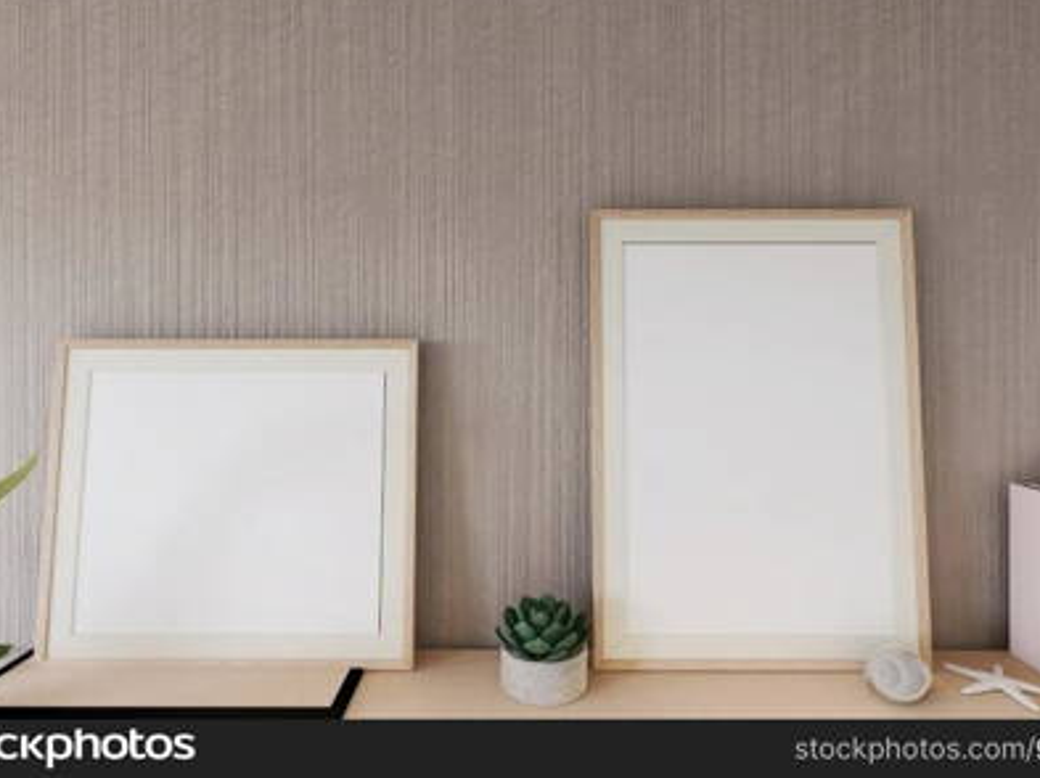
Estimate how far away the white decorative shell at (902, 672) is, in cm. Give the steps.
Edge pixels: (863, 676), (933, 676)
Real size ~ 8.5 cm
Size in the image = 933 - 863 = 70 px
Focal length ~ 780 px
Distance from the camera = focal length * real size / size in the image = 780 * 8.5 / 70 = 94.7 cm
